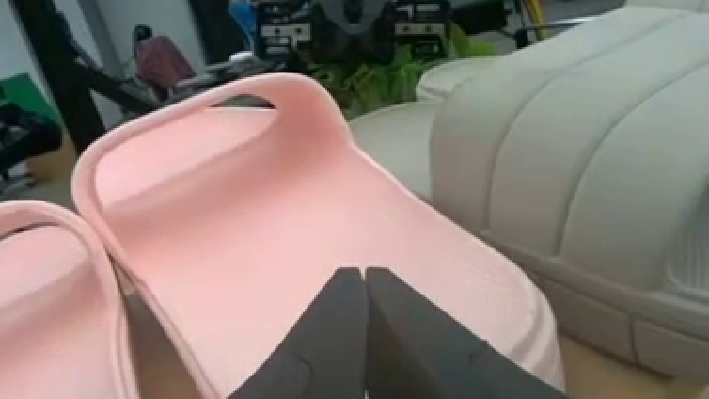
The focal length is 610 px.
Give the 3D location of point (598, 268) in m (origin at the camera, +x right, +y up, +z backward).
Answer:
(0.053, -0.015, -0.136)

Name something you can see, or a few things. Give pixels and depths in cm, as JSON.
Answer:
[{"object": "grey slides", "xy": [693, 85], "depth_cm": 14.5}]

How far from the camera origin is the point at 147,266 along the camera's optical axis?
0.633ft

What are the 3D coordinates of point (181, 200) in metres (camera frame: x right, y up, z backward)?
(-0.061, 0.000, -0.211)

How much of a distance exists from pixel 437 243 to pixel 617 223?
0.143 feet

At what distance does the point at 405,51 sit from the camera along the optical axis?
0.569 metres

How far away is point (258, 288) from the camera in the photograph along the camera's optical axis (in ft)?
0.573

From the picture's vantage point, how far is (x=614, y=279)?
0.436ft

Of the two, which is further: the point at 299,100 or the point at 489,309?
the point at 299,100

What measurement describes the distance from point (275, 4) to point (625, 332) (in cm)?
49.8

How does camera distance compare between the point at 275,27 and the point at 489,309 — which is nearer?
the point at 489,309

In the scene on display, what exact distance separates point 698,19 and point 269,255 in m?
0.143

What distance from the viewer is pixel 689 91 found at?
14.4 cm

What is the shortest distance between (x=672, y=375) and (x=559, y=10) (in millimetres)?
4013

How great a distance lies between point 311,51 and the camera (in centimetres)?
55.1

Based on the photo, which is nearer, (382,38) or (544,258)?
(544,258)

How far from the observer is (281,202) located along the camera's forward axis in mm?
206

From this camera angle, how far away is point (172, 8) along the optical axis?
402.5 cm
